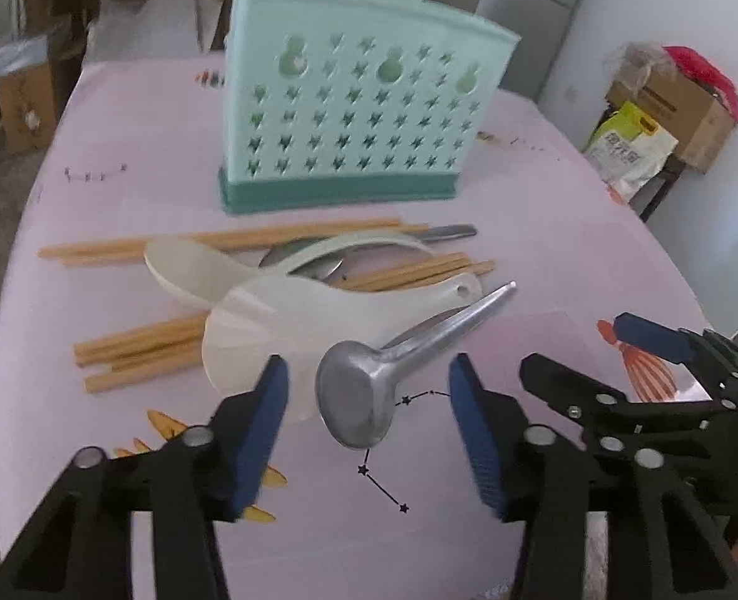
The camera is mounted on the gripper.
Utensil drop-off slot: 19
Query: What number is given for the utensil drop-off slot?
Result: The utensil drop-off slot is number 19.
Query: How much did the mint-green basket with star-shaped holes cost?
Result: Can't tell from the photo.
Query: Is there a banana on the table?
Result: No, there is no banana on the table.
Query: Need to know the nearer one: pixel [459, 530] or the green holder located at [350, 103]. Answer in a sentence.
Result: For pixel [459, 530] versus the green holder located at [350, 103], closer to the camera is pixel [459, 530].
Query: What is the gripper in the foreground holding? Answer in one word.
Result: Nothing
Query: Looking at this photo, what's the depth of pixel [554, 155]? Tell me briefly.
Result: The camera sees pixel [554, 155] at a depth of 495 millimeters.
